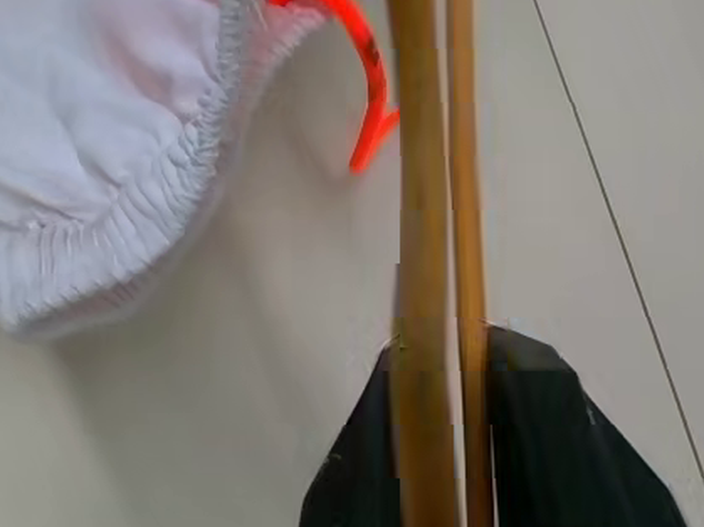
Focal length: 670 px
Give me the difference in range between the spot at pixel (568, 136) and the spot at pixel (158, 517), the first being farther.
4.3 inches
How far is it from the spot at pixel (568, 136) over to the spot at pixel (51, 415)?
8.9 inches
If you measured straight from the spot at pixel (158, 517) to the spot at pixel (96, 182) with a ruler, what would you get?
3.6 inches
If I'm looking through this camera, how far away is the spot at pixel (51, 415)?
6.6 inches
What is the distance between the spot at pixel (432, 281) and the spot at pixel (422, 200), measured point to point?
0.4 inches
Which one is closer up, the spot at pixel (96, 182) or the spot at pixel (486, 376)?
the spot at pixel (486, 376)
